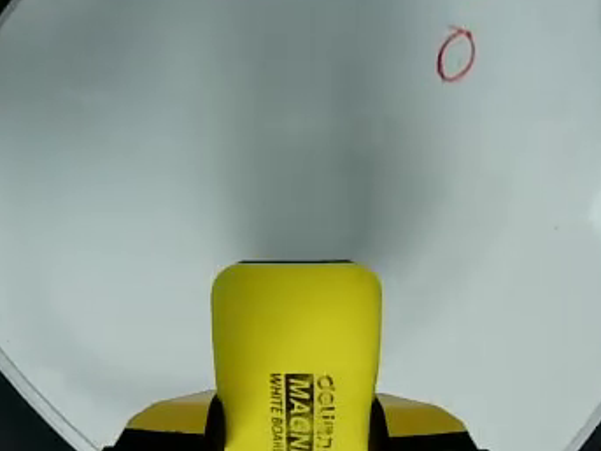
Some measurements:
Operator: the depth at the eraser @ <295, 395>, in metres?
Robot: 0.10m
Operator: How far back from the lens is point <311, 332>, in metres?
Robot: 0.10m
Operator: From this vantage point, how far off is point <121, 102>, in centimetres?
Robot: 20cm
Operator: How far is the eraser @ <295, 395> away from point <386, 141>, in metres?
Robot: 0.14m
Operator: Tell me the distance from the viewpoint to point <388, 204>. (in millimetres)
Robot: 194mm
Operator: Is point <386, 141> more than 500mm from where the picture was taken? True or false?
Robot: false
